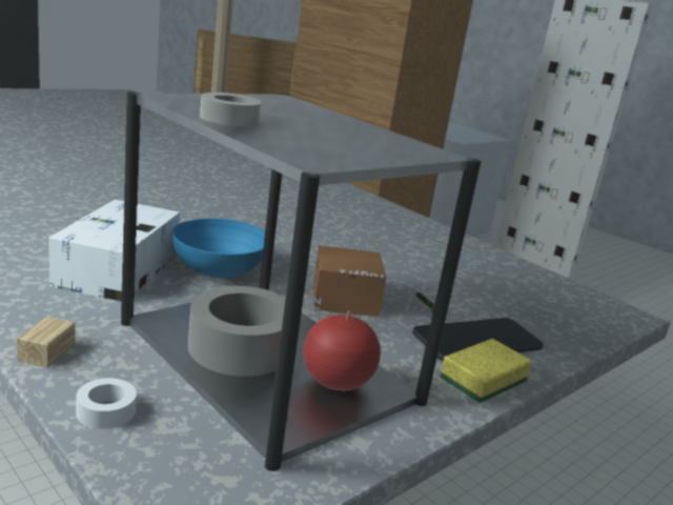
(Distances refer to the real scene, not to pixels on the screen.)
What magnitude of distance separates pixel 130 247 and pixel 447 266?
0.341 m

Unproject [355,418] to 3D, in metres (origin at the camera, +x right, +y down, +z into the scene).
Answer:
(0.019, 0.159, 0.652)

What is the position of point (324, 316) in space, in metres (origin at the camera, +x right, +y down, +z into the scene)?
(-0.015, 0.081, 0.861)

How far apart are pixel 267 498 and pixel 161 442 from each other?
112 millimetres

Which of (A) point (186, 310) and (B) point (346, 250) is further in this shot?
(B) point (346, 250)

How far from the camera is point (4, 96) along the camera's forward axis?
1.762 m

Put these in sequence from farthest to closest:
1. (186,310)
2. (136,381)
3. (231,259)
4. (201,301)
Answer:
(231,259)
(186,310)
(201,301)
(136,381)

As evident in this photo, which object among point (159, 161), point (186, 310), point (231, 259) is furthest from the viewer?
point (159, 161)

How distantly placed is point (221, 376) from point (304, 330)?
0.141 m

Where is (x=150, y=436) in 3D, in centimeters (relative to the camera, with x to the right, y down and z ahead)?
(-16.4, 16.2, 59.9)

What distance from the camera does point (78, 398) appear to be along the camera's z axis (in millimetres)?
604

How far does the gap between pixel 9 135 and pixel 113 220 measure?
706mm

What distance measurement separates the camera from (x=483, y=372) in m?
0.729

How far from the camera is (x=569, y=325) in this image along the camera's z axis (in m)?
0.939

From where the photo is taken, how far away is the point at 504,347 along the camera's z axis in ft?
2.593

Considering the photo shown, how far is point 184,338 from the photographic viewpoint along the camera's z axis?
2.444ft

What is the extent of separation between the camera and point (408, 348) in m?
0.813

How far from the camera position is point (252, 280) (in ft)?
3.053

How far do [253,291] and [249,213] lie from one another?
1.439ft

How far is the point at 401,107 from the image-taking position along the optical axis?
175.9 centimetres

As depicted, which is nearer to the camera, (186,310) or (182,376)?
(182,376)

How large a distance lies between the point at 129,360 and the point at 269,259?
0.236 m
